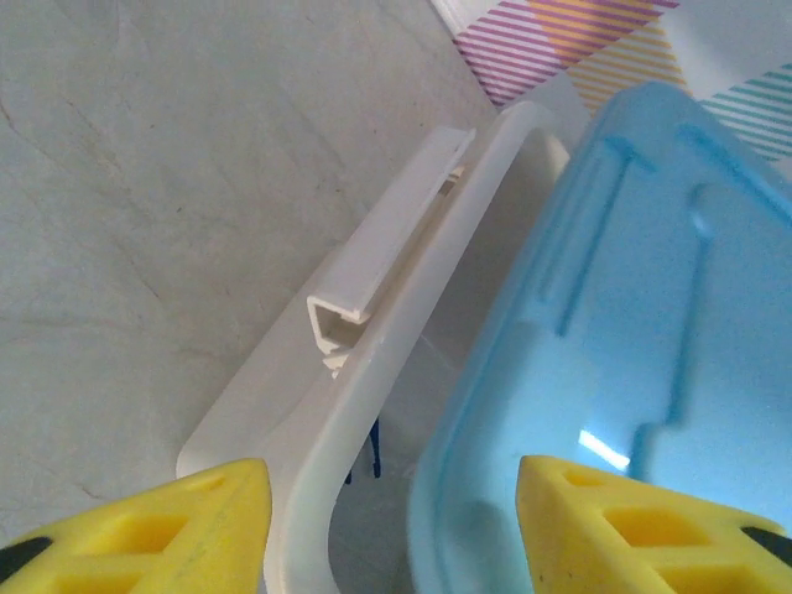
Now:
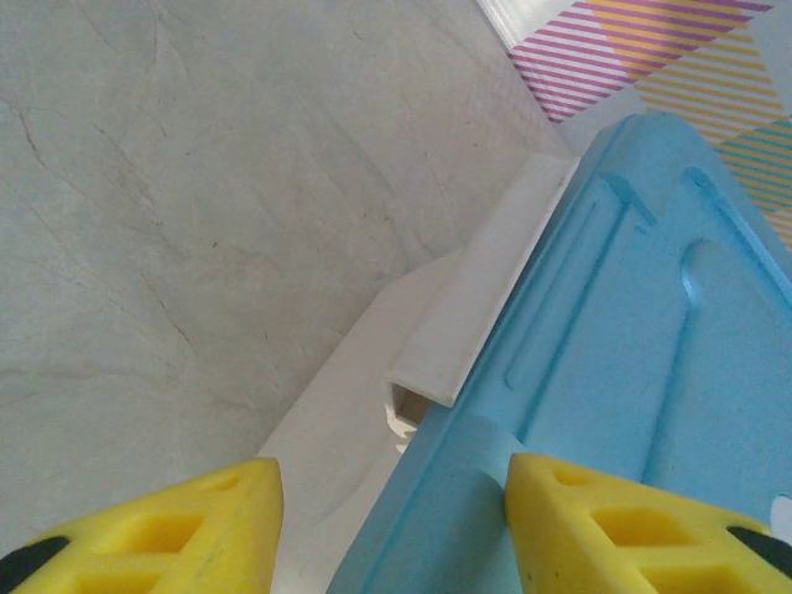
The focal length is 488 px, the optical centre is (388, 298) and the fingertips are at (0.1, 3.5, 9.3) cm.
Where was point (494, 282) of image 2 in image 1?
[395, 229]
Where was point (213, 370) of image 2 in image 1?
[180, 322]
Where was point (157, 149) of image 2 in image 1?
[123, 121]
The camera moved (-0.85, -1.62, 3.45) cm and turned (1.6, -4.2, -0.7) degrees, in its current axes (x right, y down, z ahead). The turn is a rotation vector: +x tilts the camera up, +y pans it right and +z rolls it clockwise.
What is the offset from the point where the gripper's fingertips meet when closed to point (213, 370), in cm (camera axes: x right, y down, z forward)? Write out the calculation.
Same point in image 1: (180, 322)
Lens distortion: small
With the camera's turn undone = (180, 322) rotated by (-1.6, 4.2, 0.7) degrees = (220, 333)
Disparity in y = 333 - 370 = -37 px
Pixels from centre = 333 - 298 = 35 px
Depth = (focal length · move down - pixels from centre · move ahead) / disparity = (488 · (-1.62) - 35 · 3.45) / (-37) = (-790.56 - 120.75) / (-37) = -911.31 / (-37) = 24.6 cm
Right of the camera = (x - centre x) · depth / focal length = (213 - 388) · 24.6 / 488 = -8.8 cm
Down from the camera = (y - centre y) · depth / focal length = (370 - 298) · 24.6 / 488 = 3.6 cm
From the fingertips = (right, down, depth) - fingertips = (-8.8, 3.6, 24.6) - (0.1, 3.5, 9.3) = (-8.9, 0.1, 15.3) cm
Between the fingers? no
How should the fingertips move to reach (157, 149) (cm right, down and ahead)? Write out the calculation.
Same point in image 1: (123, 121)
Lens distortion: small, but the point shifts too little to triangulate reliably
Estimated depth ≈ 24.6 cm
Right of the camera ≈ -11.8 cm
Down from the camera ≈ -7.6 cm
From the fingertips = (right, down, depth) - fingertips = (-11.8, -7.6, 24.6) - (0.1, 3.5, 9.3) = (-11.9, -11.1, 15.3) cm
Between the fingers? no
